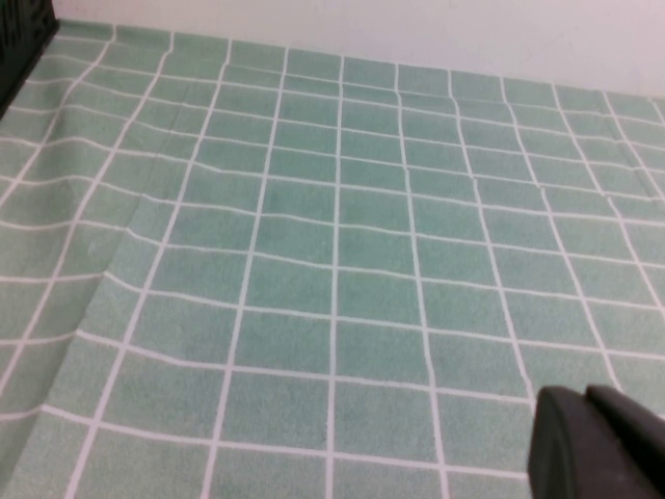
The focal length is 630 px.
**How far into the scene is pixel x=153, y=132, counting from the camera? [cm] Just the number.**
42.7

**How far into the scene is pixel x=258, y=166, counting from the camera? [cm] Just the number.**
41.9

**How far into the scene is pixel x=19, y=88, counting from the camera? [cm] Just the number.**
44.2

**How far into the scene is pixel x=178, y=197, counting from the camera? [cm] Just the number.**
38.1

